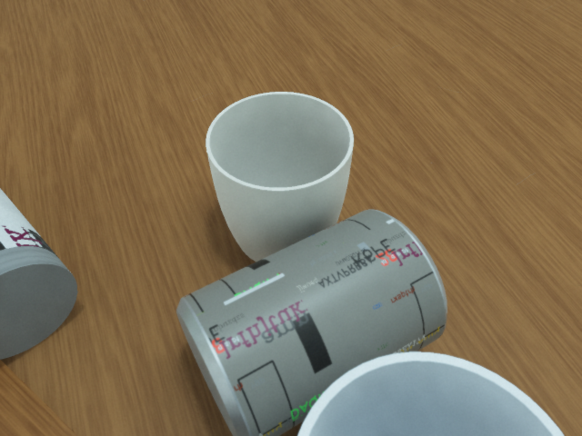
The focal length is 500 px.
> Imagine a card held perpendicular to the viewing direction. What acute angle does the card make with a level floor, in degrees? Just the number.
40
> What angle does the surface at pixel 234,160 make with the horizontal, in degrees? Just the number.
85
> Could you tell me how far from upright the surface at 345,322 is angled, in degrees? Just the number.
55
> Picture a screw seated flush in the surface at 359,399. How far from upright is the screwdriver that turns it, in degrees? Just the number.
89
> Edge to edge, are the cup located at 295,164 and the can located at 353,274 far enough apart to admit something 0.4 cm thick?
Yes.
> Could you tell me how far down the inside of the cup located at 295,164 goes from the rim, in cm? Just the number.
7.6
